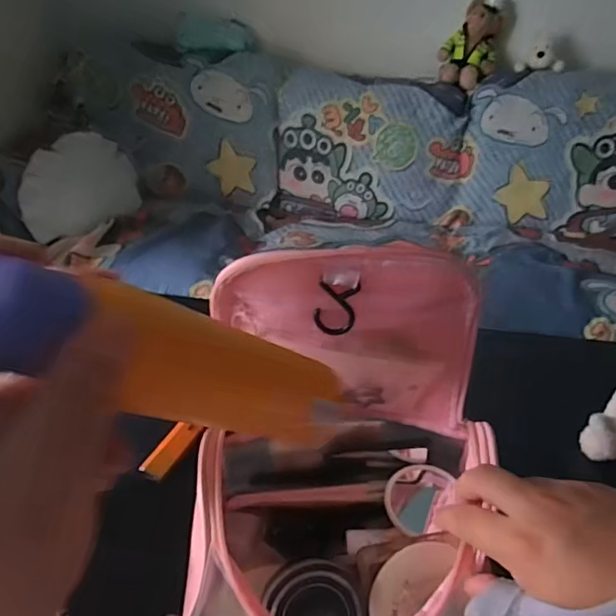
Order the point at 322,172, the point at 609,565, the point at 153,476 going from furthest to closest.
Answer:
the point at 322,172
the point at 153,476
the point at 609,565

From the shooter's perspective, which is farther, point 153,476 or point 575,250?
point 575,250

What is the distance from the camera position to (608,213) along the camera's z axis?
154.2 cm

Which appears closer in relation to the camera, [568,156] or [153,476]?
[153,476]

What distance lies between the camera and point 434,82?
1.605 meters

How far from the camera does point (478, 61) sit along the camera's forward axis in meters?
1.568

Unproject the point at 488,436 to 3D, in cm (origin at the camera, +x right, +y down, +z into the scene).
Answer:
(12.6, 8.9, 36.1)

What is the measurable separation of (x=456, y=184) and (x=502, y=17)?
461 millimetres

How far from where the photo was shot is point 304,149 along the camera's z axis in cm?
166.0

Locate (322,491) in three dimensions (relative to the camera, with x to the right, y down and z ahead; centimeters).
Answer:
(1.3, 15.3, 43.8)

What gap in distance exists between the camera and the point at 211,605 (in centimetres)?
34.0

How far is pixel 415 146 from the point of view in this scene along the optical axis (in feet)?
5.236

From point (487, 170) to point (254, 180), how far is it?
0.726 meters

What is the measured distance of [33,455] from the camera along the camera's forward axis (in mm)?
149

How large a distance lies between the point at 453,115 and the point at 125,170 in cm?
101.4

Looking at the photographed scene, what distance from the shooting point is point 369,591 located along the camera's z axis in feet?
1.151

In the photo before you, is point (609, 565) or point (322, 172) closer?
point (609, 565)

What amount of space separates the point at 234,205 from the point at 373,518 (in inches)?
55.16

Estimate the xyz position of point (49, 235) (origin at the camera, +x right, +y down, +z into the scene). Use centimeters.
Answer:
(-68.2, -18.9, 146.5)

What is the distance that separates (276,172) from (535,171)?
788 millimetres

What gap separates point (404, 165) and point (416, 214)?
15.5 centimetres

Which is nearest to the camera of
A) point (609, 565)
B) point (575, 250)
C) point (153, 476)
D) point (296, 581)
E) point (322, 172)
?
point (609, 565)

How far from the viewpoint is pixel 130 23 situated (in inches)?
64.92
